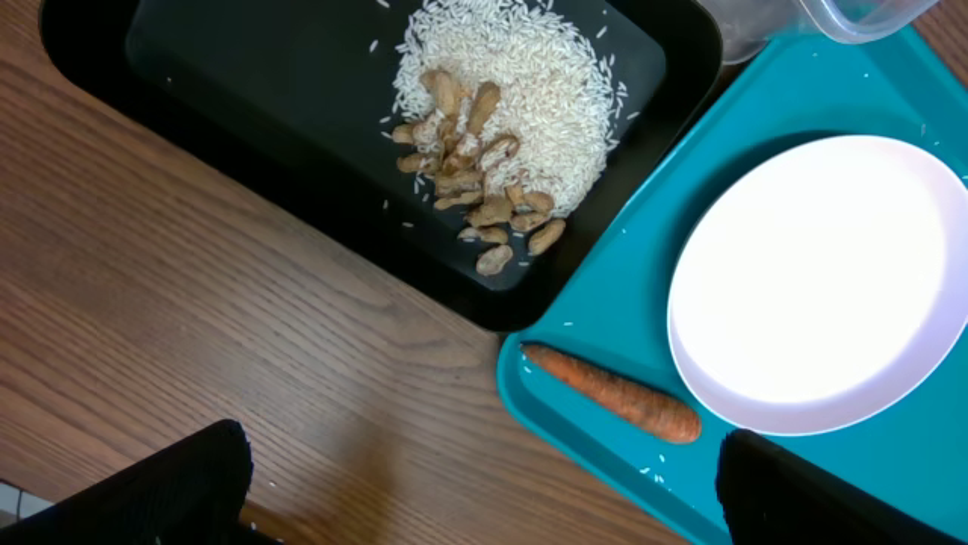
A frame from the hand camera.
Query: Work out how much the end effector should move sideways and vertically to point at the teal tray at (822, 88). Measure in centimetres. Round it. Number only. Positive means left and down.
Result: -19, -5
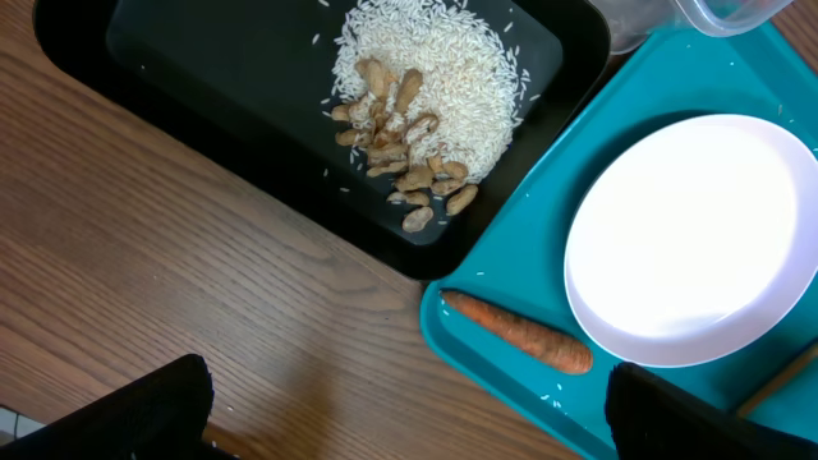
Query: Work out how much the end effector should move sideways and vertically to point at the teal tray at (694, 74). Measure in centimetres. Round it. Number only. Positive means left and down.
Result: -19, -5
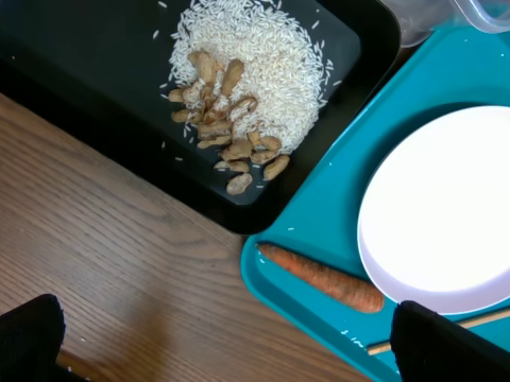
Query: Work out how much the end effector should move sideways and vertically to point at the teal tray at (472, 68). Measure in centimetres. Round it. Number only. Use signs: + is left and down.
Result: -19, -4
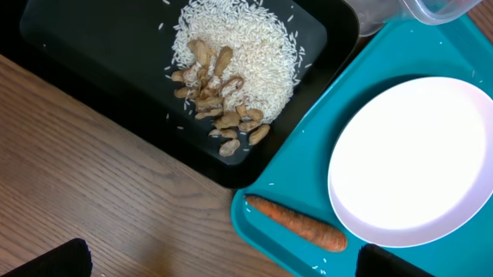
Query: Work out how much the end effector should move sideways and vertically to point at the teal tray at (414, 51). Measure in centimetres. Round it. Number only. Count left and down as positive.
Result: -19, -4
